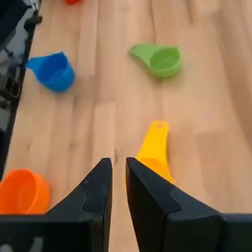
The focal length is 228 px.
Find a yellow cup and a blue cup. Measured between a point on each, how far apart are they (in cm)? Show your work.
Yellow cup: at (155, 150), depth ≈ 35.2 cm
Blue cup: at (52, 71), depth ≈ 53.2 cm
Gap in the image plane ≈ 25.7 cm
Depth gap = 53.2 - 35.2 = 18.0 cm
Distance = √(gap in the image plane² + depth gap²) = √(25.7² + 18.0²) = 31.4 cm
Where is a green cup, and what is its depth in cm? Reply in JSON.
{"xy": [158, 59], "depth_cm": 44.0}
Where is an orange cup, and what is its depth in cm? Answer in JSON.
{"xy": [17, 192], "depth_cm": 42.0}
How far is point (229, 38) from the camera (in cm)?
42.5
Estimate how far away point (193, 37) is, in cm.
45.4
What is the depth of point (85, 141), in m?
0.441
